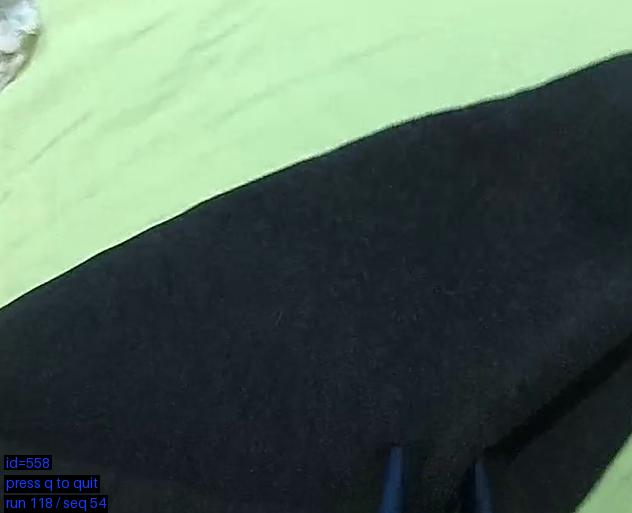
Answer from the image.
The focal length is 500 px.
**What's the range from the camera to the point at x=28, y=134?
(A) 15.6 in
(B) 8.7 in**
B

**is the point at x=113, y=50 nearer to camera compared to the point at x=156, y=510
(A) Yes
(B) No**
B

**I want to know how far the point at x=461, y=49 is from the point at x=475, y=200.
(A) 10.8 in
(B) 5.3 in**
B

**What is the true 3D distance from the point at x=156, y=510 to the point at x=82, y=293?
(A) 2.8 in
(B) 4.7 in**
A

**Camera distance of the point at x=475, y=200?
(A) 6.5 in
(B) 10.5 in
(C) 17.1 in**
A

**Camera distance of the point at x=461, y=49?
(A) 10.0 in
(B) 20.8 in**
A

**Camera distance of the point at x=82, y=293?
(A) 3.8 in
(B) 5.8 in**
B

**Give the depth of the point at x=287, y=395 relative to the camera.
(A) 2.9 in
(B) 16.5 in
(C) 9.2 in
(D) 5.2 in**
D

